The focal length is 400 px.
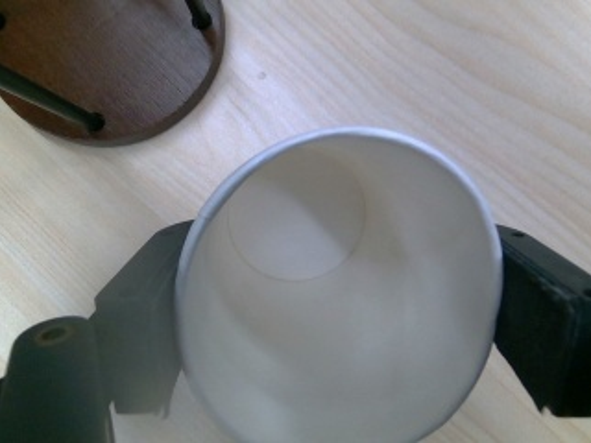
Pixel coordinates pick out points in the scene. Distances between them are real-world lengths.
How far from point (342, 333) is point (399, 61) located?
13.1 cm

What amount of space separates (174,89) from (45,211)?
81 millimetres

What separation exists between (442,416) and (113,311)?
0.07 m

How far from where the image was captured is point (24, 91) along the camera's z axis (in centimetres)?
12.5

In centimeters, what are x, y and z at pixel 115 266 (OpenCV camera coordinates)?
(-8.0, 2.0, 18.0)

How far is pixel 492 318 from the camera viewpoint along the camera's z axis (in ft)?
0.28

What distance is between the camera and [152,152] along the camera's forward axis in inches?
7.21

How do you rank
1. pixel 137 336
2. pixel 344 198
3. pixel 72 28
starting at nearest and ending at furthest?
1. pixel 137 336
2. pixel 344 198
3. pixel 72 28

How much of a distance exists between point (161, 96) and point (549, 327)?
0.534 feet

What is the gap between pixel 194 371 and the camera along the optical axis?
75mm

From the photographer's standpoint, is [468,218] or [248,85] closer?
[468,218]

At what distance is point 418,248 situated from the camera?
0.11 meters

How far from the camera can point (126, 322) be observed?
65 mm

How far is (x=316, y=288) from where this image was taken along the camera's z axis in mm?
145

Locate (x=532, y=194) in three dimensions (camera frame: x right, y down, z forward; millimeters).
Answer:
(108, -12, 180)

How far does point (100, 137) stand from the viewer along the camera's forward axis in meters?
0.17

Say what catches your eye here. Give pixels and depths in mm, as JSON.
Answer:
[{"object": "cup", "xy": [338, 268], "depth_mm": 152}]

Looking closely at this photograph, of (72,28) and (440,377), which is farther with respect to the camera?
(72,28)
